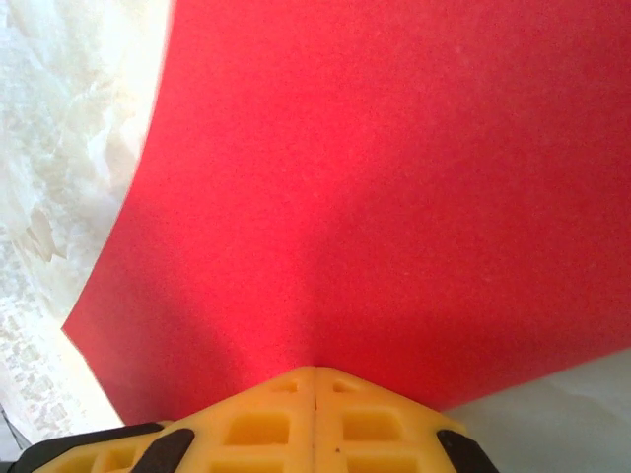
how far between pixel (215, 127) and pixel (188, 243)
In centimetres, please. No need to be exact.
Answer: 4 cm.
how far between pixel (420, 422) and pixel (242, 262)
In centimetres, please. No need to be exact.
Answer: 5 cm.
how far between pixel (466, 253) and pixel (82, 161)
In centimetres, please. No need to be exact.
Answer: 13 cm.
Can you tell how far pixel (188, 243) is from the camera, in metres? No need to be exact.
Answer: 0.11 m.
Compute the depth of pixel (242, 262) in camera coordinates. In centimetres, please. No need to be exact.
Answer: 10 cm.
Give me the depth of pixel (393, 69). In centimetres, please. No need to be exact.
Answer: 6 cm.
